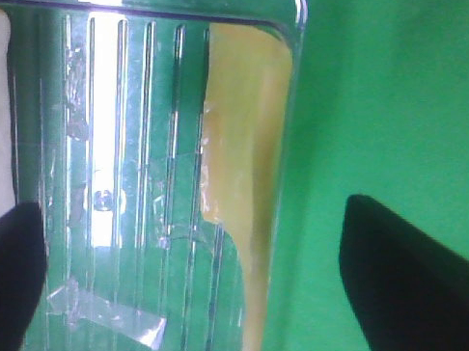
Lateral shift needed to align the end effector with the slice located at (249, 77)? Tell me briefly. That's 0.022m right.
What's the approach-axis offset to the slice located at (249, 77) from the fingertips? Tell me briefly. 0.055m forward.
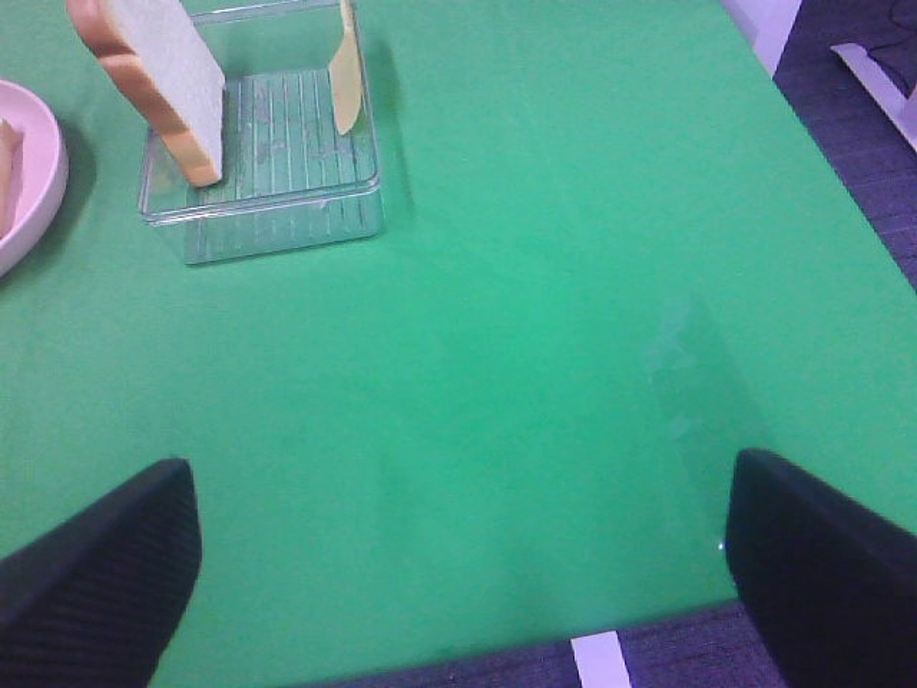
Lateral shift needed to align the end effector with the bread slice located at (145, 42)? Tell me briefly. That's 0.163m left.
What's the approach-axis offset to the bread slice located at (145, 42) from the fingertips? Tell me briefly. 0.321m forward.
